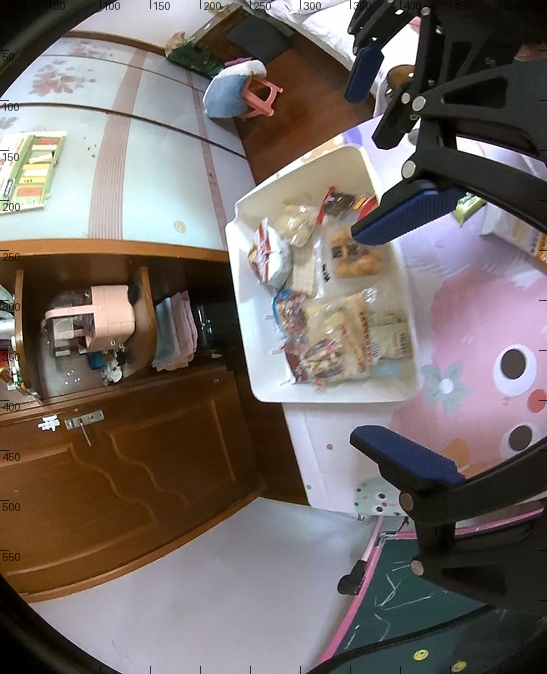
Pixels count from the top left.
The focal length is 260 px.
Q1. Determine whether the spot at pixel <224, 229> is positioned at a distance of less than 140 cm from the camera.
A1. Yes

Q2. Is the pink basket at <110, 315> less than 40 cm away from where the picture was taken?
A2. No

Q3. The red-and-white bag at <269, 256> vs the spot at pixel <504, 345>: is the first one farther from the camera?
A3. Yes

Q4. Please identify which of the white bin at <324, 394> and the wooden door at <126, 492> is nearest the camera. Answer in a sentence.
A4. Measured from the camera, the closer of the white bin at <324, 394> and the wooden door at <126, 492> is the white bin.

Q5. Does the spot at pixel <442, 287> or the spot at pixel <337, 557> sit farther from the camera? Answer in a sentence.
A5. Of the spot at pixel <442, 287> and the spot at pixel <337, 557>, the more remote from the camera is the spot at pixel <337, 557>.

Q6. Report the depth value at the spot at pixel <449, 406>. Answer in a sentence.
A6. The camera is separated from the spot at pixel <449, 406> by 29.9 cm.

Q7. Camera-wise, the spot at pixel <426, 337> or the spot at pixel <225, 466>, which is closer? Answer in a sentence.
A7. From the camera's viewpoint, the closer of the spot at pixel <426, 337> and the spot at pixel <225, 466> is the spot at pixel <426, 337>.

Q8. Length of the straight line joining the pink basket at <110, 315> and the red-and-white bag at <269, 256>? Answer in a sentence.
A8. The Euclidean distance from the pink basket at <110, 315> to the red-and-white bag at <269, 256> measures 63.3 cm.

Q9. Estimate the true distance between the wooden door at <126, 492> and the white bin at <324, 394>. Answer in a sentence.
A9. The direct distance between the wooden door at <126, 492> and the white bin at <324, 394> works out to 114.7 cm.

